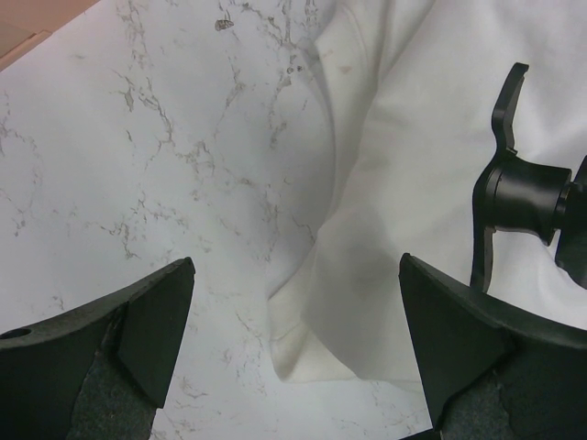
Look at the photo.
(1) Is the gap between the fingertips and the white cloth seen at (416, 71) smaller than 2 inches? Return a boolean.
Solution: false
